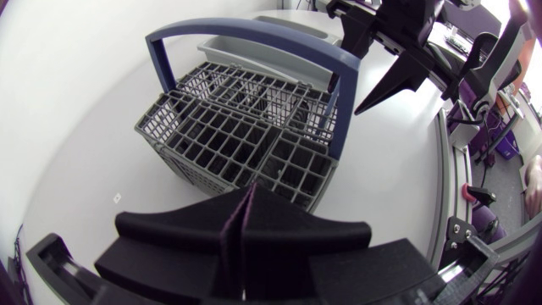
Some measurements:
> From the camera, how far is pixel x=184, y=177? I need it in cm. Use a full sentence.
Looking through the camera, pixel x=184, y=177 is about 26.0 centimeters away.
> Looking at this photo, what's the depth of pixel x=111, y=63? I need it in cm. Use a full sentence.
Pixel x=111, y=63 lies at roughly 44.7 centimeters from the camera.
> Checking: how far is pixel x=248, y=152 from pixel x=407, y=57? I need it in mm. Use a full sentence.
The distance of pixel x=248, y=152 from pixel x=407, y=57 is about 173 millimeters.
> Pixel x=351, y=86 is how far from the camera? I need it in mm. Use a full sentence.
The camera sees pixel x=351, y=86 at a depth of 103 millimeters.
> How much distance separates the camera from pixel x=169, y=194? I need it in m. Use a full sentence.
Measured from the camera, pixel x=169, y=194 is 0.270 meters away.
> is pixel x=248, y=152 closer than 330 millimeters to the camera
yes
